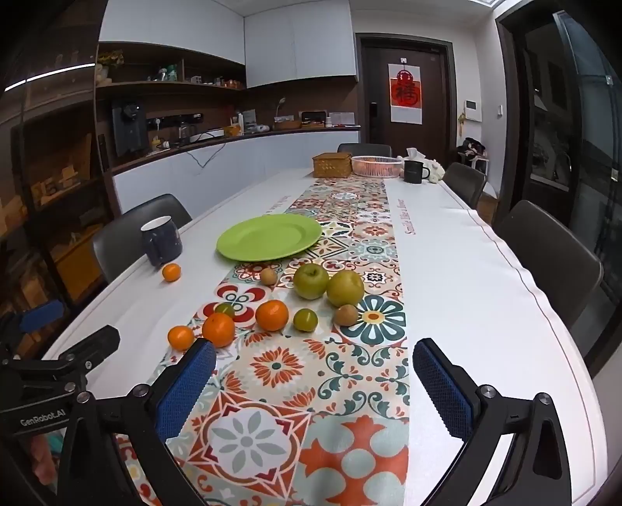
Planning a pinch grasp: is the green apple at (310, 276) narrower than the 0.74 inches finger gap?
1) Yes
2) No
2
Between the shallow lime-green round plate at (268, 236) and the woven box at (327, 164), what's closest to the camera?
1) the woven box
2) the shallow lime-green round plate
2
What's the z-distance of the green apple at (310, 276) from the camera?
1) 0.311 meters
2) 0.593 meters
1
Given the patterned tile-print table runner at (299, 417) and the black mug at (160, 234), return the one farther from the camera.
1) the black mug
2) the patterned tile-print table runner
1
